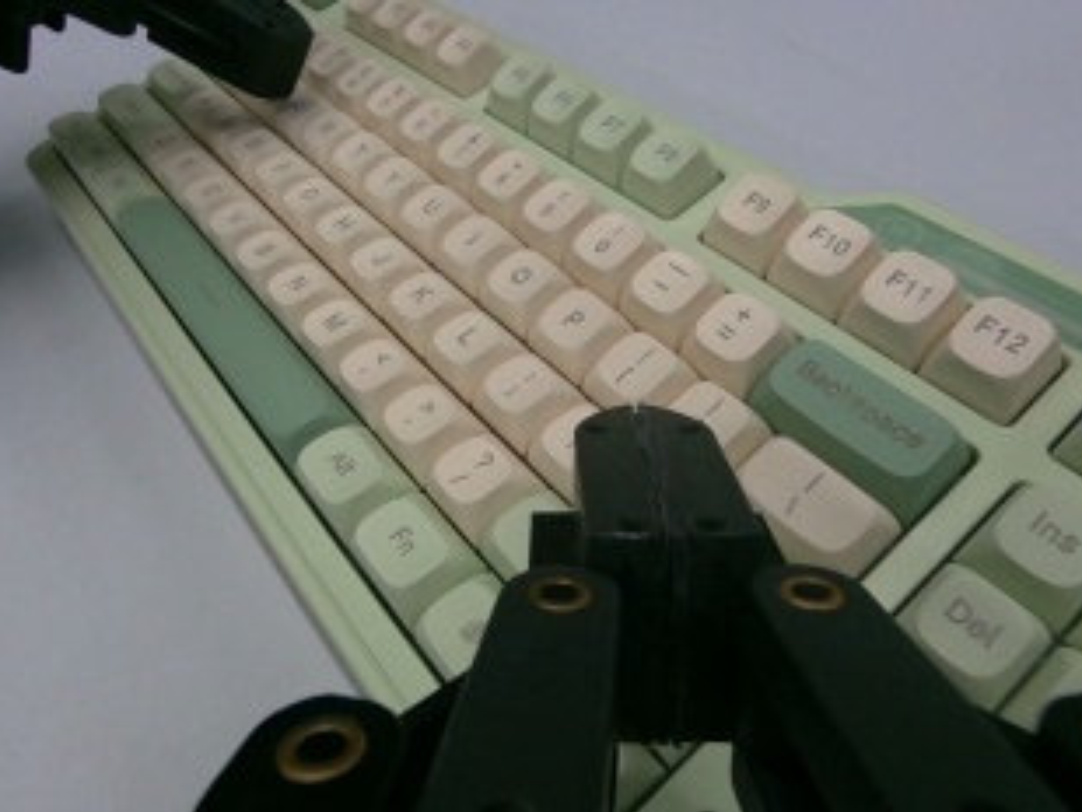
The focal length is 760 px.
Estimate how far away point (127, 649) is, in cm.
16.6
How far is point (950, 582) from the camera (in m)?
0.116
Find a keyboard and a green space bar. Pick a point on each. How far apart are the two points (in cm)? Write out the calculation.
Keyboard: pixel (428, 257), depth ≈ 18.9 cm
Green space bar: pixel (285, 393), depth ≈ 16.5 cm
Offset in the image plane ≈ 4.4 cm
Depth offset = 18.9 − 16.5 = 2.4 cm
Straight-line distance = √(offset in the image plane² + depth offset²) = √(4.4² + 2.4²) = 5.0 cm
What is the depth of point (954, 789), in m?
0.047
